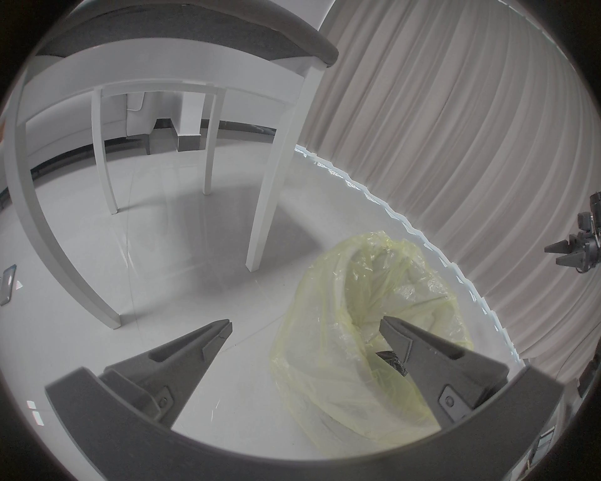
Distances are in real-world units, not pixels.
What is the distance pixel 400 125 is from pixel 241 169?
1226 mm

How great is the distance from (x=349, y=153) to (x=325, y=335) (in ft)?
5.055

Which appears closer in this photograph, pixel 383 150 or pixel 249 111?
pixel 383 150

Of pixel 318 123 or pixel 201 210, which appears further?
pixel 318 123

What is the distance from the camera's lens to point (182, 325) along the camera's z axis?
0.242 meters

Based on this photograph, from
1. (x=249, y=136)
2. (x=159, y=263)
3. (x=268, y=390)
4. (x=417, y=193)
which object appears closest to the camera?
(x=268, y=390)

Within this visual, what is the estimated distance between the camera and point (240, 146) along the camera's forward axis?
3.569 feet

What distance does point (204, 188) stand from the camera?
20.25 inches

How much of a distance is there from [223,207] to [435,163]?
1350 millimetres

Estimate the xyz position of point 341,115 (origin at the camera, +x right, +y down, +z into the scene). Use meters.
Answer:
(0.370, -1.148, 1.218)

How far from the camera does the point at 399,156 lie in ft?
3.333

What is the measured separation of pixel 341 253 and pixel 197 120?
3.516 feet

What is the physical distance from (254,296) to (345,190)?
1038 millimetres

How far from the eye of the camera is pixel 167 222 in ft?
1.271

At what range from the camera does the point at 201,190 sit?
0.548 meters

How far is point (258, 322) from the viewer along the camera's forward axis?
1.011ft

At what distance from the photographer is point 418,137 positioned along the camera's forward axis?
2.921 ft

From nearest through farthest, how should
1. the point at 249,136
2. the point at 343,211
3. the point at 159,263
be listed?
1. the point at 159,263
2. the point at 343,211
3. the point at 249,136

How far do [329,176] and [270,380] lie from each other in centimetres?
133.1

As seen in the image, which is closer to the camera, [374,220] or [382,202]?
[374,220]

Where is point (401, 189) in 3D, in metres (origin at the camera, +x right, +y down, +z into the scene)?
(0.784, -0.414, 1.113)

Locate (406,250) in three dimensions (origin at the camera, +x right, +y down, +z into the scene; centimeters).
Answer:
(16.9, 1.3, 23.1)

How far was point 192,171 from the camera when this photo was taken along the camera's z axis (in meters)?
0.618
